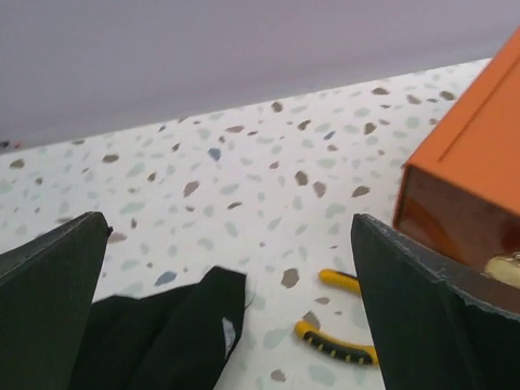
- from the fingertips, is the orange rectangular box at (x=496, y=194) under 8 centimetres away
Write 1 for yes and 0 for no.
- 0
